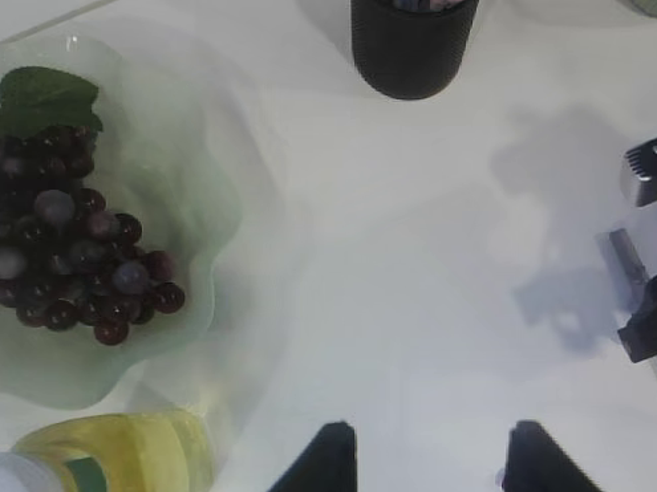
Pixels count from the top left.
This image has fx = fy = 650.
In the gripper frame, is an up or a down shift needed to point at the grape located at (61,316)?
Down.

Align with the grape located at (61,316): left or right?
Left.

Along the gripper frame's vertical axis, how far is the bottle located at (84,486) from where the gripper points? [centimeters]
Down: 8.4 centimeters.

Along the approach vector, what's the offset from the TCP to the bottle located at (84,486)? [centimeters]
10.5 centimeters.

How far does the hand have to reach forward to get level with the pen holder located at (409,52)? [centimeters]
33.3 centimeters.

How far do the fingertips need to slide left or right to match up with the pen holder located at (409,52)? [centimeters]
Left: 1.1 centimeters.

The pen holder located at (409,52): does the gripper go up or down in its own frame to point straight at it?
Up.

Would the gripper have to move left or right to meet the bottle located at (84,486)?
Left.

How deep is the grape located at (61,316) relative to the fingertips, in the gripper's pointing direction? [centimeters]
23.9 centimeters.

